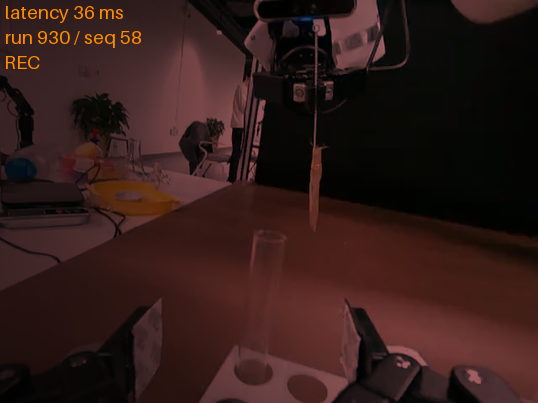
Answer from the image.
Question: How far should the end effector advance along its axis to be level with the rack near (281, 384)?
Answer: Around 1.9 cm forward.

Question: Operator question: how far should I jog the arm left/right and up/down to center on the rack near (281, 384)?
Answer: The move is 1.4 cm right and 5.2 cm down.

